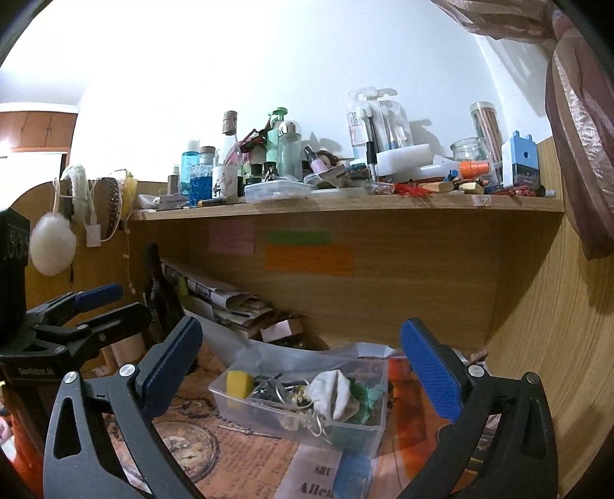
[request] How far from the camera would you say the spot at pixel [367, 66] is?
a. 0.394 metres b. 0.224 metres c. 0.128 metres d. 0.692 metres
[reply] a
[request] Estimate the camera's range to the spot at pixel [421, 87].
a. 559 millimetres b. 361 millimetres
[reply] b
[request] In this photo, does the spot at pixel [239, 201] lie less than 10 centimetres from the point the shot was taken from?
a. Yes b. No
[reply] b
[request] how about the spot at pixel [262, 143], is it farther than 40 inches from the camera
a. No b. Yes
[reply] a
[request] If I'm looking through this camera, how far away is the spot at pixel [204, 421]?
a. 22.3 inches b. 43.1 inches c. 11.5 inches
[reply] c
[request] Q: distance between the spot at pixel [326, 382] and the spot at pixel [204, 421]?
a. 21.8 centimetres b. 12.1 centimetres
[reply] a
